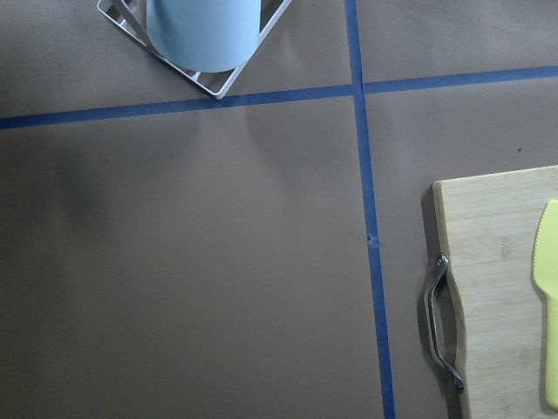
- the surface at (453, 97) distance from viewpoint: 0.360 metres.
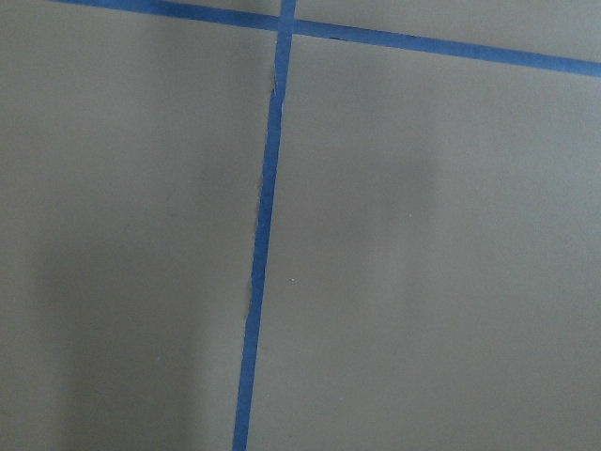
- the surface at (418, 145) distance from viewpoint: 0.311 metres.
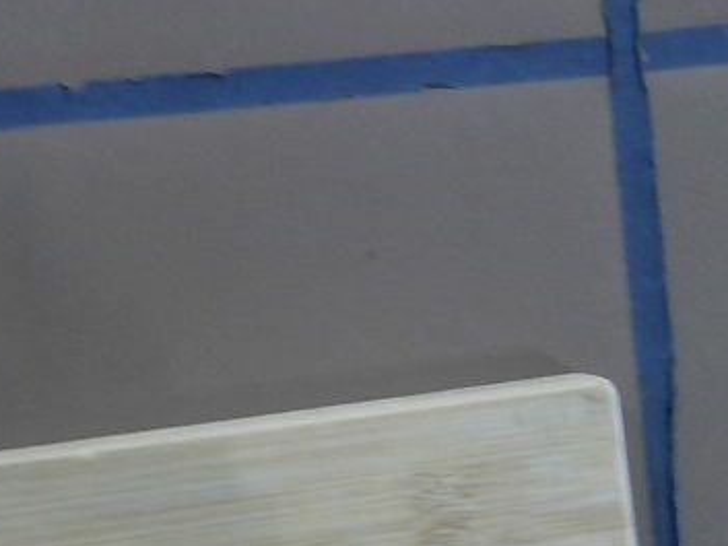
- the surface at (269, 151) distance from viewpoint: 0.234 metres.
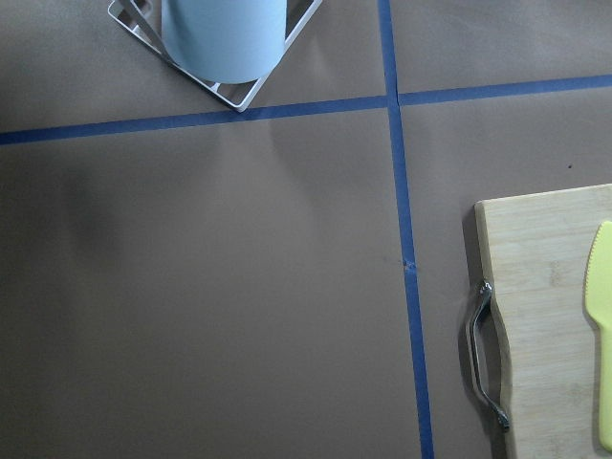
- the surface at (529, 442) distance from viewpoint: 0.340 metres.
